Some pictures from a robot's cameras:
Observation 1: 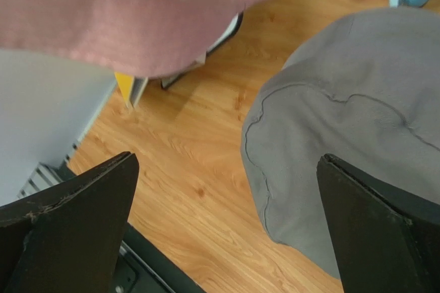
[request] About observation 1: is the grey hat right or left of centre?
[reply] right
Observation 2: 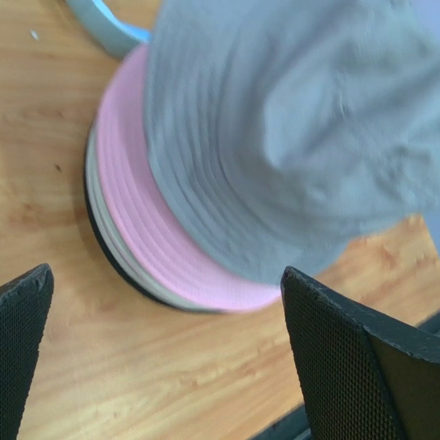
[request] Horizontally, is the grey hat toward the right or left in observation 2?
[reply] right
